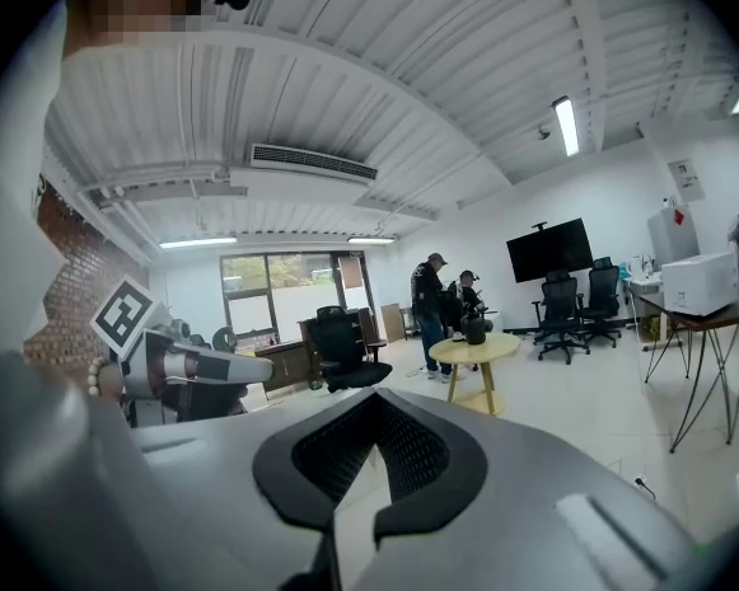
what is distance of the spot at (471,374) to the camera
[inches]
83.8 in or so.

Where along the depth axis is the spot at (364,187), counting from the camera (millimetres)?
It's 2311 mm away.

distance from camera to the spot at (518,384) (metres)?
1.551 m or so.

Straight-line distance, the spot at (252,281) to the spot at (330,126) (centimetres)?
Just about 335.4 cm.

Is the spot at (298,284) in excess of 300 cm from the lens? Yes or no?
Yes

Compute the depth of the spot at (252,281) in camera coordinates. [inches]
About 149.4 in from the camera.

